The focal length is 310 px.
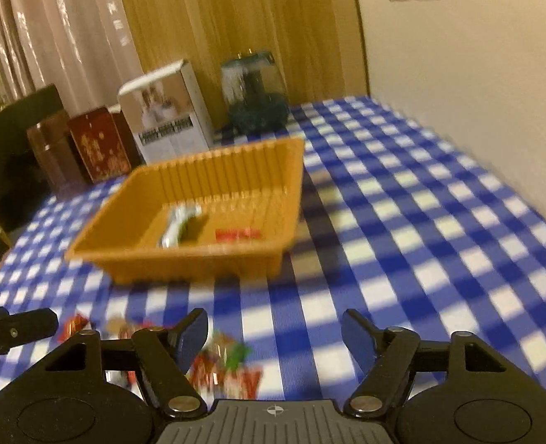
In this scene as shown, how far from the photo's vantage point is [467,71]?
342 millimetres

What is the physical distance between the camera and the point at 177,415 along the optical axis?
51 millimetres

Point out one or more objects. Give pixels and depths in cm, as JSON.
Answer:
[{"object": "blue-and-white checked counter", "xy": [421, 219], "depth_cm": 32.3}, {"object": "orange ribbed plastic basket", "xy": [209, 185], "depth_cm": 44.4}, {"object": "cream wall", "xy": [483, 77], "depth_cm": 31.5}]

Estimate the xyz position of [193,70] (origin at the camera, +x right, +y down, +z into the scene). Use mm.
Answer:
(-171, -328, 598)

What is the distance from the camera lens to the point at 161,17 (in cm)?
53.2

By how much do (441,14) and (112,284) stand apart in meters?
0.601

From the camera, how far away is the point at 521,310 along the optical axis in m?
0.198

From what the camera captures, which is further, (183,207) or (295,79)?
(295,79)

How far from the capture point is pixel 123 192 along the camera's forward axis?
416 millimetres

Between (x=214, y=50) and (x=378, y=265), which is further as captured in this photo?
(x=214, y=50)

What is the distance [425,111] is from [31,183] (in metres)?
1.070

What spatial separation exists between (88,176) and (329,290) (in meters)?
0.612

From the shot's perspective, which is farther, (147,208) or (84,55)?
(84,55)

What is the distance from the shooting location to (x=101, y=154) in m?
0.582

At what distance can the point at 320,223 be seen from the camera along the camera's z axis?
0.355m

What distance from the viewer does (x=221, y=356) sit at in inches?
8.82

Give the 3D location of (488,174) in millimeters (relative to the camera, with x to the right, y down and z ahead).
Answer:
(300, -71, 355)

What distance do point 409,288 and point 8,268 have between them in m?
0.656
